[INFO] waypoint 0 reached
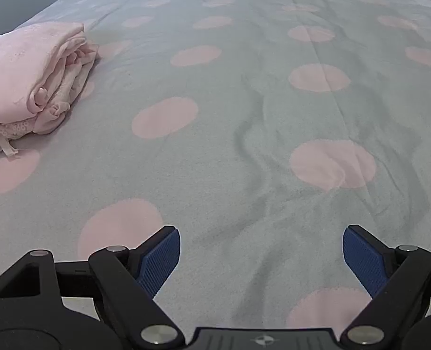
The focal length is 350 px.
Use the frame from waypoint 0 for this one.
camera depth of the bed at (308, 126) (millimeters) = 297
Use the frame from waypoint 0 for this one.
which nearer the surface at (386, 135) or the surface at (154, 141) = surface at (386, 135)
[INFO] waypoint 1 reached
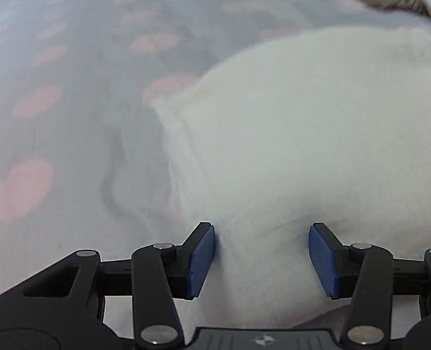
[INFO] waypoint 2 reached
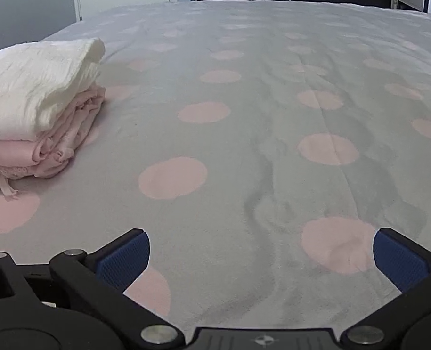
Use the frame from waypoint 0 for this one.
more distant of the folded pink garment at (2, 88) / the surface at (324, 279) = folded pink garment at (2, 88)
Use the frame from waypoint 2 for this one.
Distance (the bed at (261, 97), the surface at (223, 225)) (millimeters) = 267
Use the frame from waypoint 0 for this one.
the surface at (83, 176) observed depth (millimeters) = 294
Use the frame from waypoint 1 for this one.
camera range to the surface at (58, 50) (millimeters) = 480
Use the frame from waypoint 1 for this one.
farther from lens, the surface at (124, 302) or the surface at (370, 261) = surface at (124, 302)
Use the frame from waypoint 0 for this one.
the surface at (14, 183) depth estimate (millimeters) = 304
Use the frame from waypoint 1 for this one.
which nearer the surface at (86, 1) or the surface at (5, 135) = surface at (5, 135)
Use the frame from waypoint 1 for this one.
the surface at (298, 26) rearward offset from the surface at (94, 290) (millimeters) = 340
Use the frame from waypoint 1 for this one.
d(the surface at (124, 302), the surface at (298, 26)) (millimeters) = 389
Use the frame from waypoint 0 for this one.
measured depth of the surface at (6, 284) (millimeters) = 78
